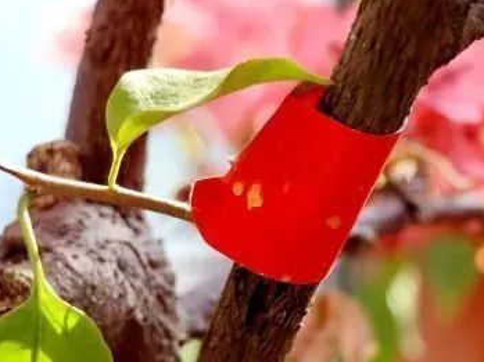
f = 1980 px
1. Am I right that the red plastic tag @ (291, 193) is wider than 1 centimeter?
yes
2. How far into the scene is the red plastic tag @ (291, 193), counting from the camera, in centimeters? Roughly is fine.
31 centimeters
